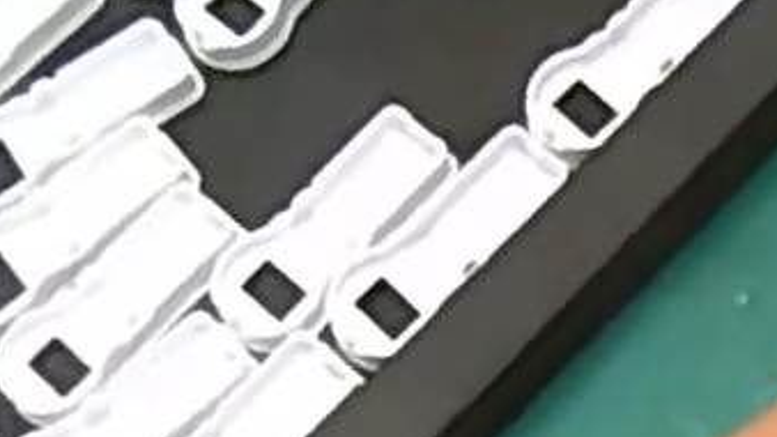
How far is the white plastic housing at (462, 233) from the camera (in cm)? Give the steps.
Endpoints: (540, 145), (337, 349)
True span ≈ 5.7 cm
Span in the image = √((540 − 337)² + (349 − 145)²) = 288 px
Focal length ≈ 1740 px
Depth = focal length × true span ÷ span in the image = 1740 × 5.7 ÷ 288 = 34.4 cm
